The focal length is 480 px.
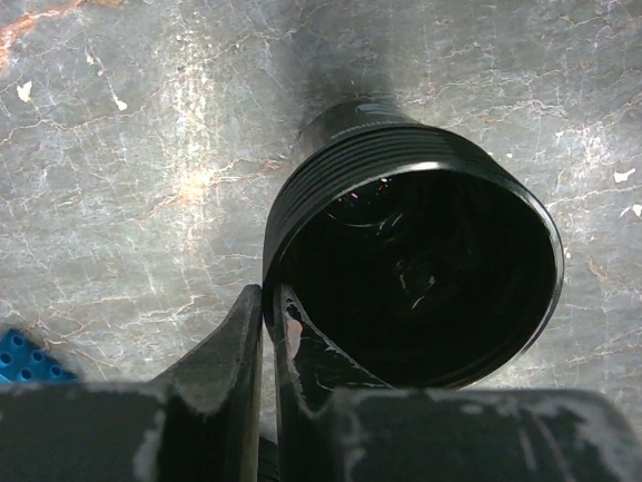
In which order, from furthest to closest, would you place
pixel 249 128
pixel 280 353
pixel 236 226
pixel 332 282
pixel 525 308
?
1. pixel 236 226
2. pixel 249 128
3. pixel 332 282
4. pixel 525 308
5. pixel 280 353

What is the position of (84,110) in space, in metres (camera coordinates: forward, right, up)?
(0.231, -0.120, 0.066)

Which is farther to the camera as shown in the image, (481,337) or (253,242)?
(253,242)

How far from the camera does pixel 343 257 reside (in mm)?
205

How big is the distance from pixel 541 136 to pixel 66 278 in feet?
0.915

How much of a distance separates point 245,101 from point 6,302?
197 millimetres

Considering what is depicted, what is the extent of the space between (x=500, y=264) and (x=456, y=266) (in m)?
0.019

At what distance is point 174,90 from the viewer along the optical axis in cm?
23.0

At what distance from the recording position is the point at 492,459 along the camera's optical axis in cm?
3.2

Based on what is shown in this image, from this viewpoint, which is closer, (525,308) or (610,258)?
(525,308)

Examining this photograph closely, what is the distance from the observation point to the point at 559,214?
28.3cm

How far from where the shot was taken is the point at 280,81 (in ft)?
0.765

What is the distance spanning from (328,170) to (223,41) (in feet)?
0.401

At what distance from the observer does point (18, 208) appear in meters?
0.253

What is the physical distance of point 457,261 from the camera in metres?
0.186

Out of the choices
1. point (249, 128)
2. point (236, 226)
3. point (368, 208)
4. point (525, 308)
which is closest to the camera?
point (525, 308)

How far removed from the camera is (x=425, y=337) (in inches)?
6.90

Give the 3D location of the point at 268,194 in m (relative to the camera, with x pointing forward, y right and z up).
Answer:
(0.261, -0.029, 0.026)

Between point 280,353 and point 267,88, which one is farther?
point 267,88

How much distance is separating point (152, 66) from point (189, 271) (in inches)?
4.62

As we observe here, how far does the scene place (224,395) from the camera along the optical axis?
0.221 ft

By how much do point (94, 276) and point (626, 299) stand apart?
0.328 metres

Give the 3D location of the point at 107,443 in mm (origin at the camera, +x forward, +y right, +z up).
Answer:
(30, -14, -13)
